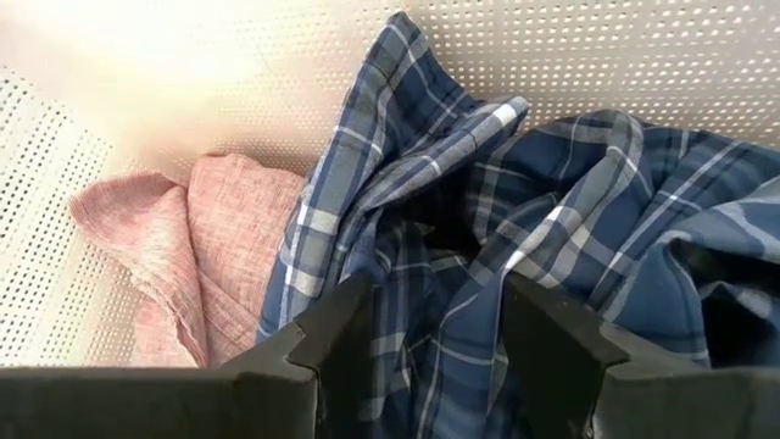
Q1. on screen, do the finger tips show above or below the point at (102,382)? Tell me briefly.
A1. In the 2D image, the finger tips are above the point at (102,382).

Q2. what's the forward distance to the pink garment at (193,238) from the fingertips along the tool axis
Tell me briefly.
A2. Estimated 0.091 m.

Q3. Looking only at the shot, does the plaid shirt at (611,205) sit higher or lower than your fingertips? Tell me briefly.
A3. The plaid shirt at (611,205) is higher in the shot.

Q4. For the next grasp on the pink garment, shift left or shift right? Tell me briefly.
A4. Left, I think.

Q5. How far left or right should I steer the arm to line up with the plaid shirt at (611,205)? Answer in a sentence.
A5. It's 0.053 m to the right.

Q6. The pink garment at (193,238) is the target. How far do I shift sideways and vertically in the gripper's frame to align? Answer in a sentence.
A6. You'd move 0.115 m to the left and 0.023 m down.

